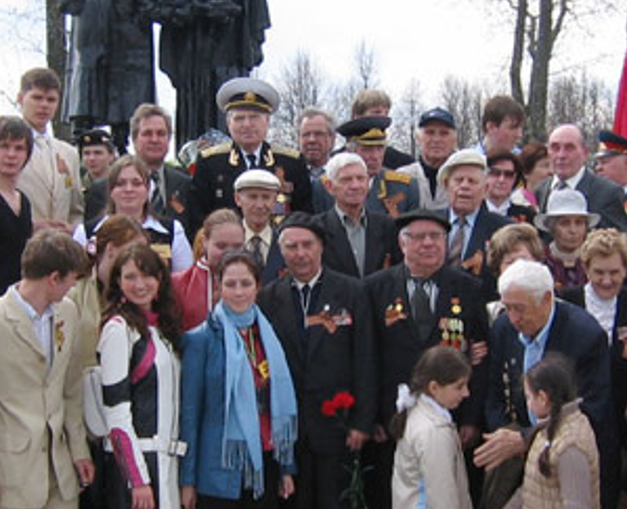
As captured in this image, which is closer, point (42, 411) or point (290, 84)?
point (42, 411)

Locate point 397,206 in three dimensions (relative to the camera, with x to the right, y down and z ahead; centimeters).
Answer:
(51, -29, 715)

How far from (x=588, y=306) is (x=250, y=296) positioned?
5.56 ft

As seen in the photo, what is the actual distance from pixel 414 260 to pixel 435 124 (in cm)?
178

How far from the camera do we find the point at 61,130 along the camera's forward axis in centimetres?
1592

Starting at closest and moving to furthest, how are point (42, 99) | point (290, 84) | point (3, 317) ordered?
1. point (3, 317)
2. point (42, 99)
3. point (290, 84)

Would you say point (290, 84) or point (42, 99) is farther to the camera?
point (290, 84)

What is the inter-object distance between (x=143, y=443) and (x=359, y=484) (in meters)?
1.11

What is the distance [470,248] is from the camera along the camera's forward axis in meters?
6.39

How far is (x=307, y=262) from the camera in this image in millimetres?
5674

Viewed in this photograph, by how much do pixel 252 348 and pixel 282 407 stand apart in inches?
12.0

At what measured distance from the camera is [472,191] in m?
6.36

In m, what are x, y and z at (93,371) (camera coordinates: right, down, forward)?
(-0.99, 0.53, 5.25)

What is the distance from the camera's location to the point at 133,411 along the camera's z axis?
5238mm

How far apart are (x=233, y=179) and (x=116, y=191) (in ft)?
3.53

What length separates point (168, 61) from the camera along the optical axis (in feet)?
30.4

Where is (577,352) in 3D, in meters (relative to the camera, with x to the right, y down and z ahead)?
(1.18, 0.44, 5.22)

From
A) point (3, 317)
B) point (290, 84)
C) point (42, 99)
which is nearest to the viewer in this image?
point (3, 317)

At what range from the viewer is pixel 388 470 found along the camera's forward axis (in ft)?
19.0

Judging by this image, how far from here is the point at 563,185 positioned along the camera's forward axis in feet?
24.1

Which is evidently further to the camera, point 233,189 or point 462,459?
point 233,189

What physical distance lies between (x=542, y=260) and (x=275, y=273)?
1.40 meters

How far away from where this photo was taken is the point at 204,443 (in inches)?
212
